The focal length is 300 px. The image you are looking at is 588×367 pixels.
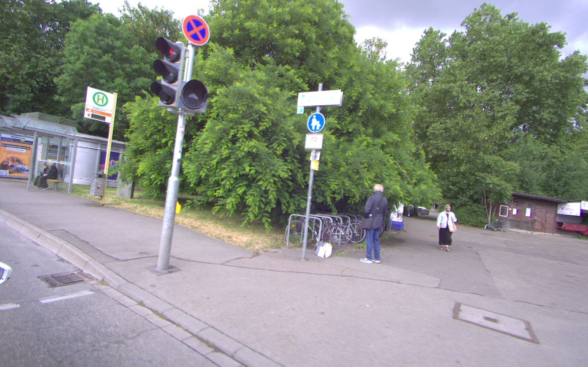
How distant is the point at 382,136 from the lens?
12.9m

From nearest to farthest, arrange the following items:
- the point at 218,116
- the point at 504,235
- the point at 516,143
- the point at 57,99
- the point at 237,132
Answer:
the point at 237,132 < the point at 218,116 < the point at 504,235 < the point at 57,99 < the point at 516,143

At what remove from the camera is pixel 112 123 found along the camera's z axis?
32.2ft

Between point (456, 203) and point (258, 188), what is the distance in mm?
21519

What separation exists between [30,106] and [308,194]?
107ft

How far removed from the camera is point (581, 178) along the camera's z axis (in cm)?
2752

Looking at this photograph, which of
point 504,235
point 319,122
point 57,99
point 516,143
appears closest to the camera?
point 319,122

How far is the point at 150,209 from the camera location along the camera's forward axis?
9.95 metres

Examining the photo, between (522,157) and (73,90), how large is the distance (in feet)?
120

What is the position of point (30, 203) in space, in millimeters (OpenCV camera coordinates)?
(-7743, 323, 8833)

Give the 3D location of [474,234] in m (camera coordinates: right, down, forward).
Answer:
(11.27, 2.58, 19.02)

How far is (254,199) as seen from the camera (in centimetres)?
774

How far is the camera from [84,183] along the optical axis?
18131mm

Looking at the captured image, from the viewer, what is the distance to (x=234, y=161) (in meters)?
7.77

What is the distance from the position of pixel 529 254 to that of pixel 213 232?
13.4 m

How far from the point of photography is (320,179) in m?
8.97

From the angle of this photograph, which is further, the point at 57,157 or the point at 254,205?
the point at 57,157

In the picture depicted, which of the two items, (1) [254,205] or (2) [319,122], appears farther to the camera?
(1) [254,205]

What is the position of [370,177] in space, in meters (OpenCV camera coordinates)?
(2.13, -0.40, 8.58)

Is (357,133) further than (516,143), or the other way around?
(516,143)

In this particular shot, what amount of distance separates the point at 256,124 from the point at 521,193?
22074 mm

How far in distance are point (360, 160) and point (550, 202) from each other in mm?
23579

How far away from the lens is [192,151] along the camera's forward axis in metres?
9.73
